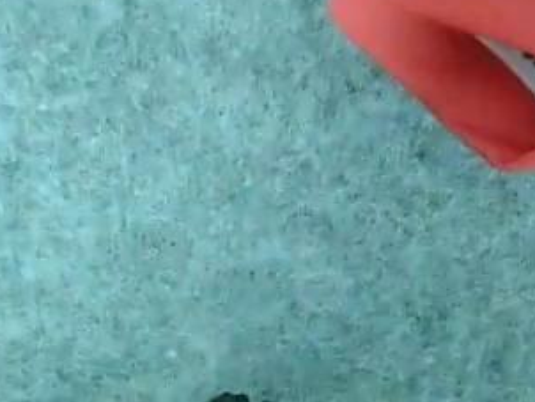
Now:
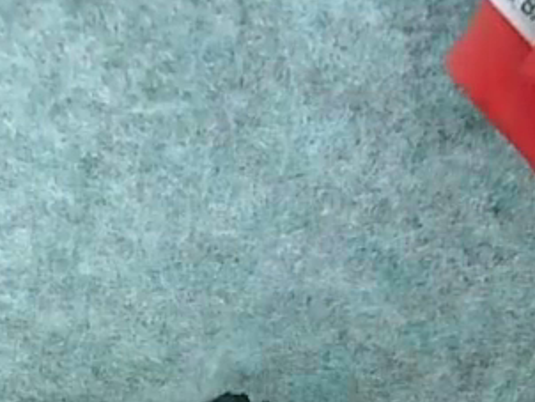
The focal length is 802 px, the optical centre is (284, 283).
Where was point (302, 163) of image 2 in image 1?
[215, 137]
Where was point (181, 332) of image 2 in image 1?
[134, 324]
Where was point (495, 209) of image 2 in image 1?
[419, 155]
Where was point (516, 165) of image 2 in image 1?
hidden
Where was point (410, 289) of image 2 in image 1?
[350, 249]
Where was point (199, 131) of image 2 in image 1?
[109, 120]
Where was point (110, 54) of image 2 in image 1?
[8, 55]
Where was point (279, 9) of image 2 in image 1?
out of view
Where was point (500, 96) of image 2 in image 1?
[375, 31]
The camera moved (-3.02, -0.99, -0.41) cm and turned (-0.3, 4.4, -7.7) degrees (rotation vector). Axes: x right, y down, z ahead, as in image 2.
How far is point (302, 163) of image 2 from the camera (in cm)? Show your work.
In image 1: (215, 137)
Lens distortion: small
Without the rotation = (215, 137) rotated by (0.3, -4.4, 7.7) degrees = (173, 119)
Shift in x = 173 - 302 = -129 px
Pixels from centre = 173 - 284 = -111 px
Depth = (focal length * move right - pixels from centre * move ahead) / shift = (802 * (-3.02) - (-111) * (-0.41)) / (-129) = (-2422.04 - 45.51) / (-129) = -2467.55 / (-129) = 19.1 cm
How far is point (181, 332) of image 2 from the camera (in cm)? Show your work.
In image 1: (134, 324)
Lens distortion: small
Without the rotation = (134, 324) rotated by (0.3, -4.4, 7.7) degrees = (65, 295)
Shift in x = 65 - 181 = -116 px
Pixels from centre = 65 - 284 = -219 px
Depth = (focal length * move right - pixels from centre * move ahead) / shift = (802 * (-3.02) - (-219) * (-0.41)) / (-116) = (-2422.04 - 89.79) / (-116) = -2511.83 / (-116) = 21.7 cm
